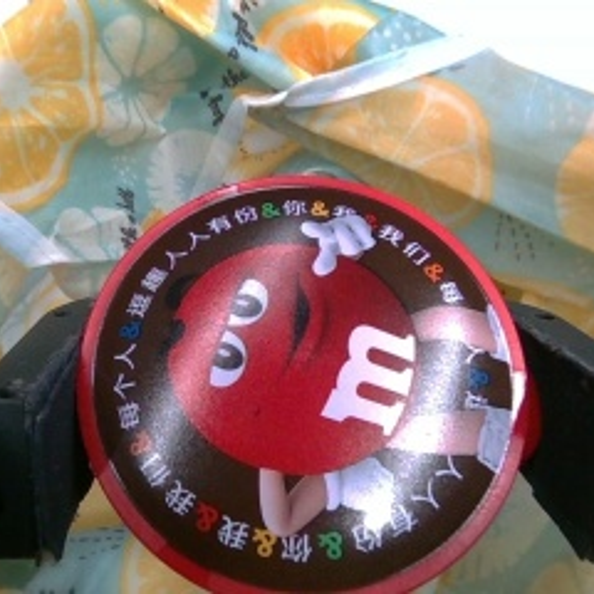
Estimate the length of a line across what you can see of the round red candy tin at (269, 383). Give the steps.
Actual size ~ 5.9 cm
Edges: (80, 383), (523, 383)
Size in the image = 523 - 80 = 443 px
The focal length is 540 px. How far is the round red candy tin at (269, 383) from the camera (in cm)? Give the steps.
Distance = focal length * actual size / size in the image = 540 * 5.9 / 443 = 7.2 cm
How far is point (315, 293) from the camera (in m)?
0.075
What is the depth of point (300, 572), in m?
0.063
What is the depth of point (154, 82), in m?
0.154
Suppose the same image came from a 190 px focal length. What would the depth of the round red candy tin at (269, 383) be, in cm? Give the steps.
Distance = focal length * actual size / size in the image = 190 * 5.9 / 443 = 2.5 cm
